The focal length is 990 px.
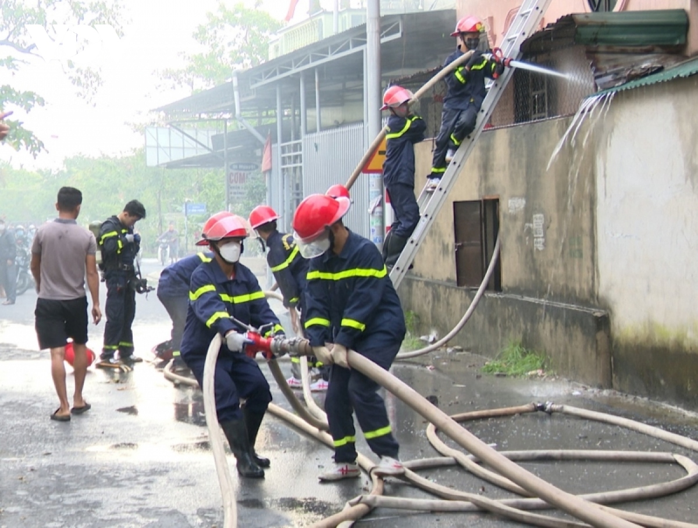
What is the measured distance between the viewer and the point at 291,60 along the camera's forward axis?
19109 millimetres

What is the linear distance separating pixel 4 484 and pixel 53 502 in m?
0.59

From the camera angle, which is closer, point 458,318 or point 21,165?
point 458,318

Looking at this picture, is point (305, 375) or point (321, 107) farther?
point (321, 107)

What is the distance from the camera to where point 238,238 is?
6141 mm

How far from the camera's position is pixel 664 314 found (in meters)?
7.59

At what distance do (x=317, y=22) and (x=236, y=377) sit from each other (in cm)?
2476

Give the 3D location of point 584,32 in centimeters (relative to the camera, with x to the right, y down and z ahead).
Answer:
(202, -199, 848)

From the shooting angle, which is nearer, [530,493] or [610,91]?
[530,493]

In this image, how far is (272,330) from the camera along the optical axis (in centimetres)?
604

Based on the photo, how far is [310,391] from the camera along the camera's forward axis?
776 centimetres

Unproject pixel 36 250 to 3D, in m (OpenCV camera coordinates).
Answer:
(-2.54, -0.11, 8.03)

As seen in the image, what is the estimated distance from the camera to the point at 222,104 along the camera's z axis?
2600cm

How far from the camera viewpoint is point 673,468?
5.83m

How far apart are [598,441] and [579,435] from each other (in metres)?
0.18

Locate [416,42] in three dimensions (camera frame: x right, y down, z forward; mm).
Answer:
(1116, -3676, 16406)

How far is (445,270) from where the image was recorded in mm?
11984

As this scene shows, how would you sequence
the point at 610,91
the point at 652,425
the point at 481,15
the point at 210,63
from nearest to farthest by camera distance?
the point at 652,425
the point at 610,91
the point at 481,15
the point at 210,63

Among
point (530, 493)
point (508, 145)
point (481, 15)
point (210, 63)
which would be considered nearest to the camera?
point (530, 493)

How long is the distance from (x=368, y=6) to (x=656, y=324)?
6243 mm

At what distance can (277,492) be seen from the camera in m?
5.61

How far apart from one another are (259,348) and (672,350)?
3.43 m

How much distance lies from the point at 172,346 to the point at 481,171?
394cm
